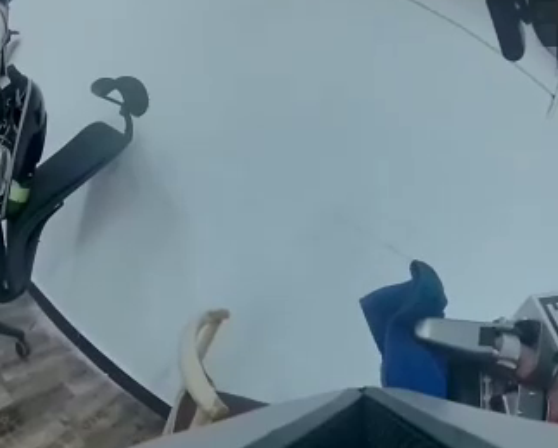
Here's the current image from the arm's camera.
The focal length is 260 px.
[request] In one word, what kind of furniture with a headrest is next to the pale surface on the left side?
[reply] Chair
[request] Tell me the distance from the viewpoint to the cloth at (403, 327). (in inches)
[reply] 7.9 in.
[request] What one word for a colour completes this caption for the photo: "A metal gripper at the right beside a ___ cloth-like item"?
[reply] Blue
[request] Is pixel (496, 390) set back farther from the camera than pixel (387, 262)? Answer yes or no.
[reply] No.
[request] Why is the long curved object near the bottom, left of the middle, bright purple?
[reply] It isn't purple; it is a pale yellowish cream colour.
